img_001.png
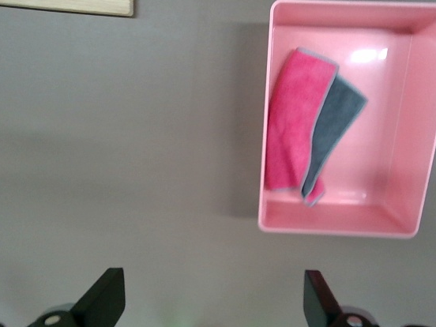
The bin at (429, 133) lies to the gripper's right.
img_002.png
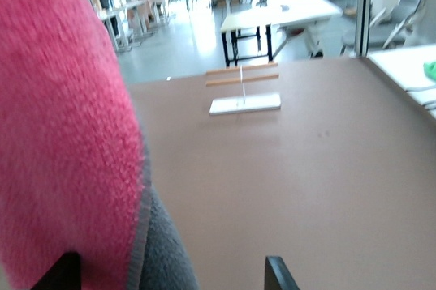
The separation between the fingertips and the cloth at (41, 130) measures 3.6 in.
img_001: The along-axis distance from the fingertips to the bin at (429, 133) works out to 10.7 in.
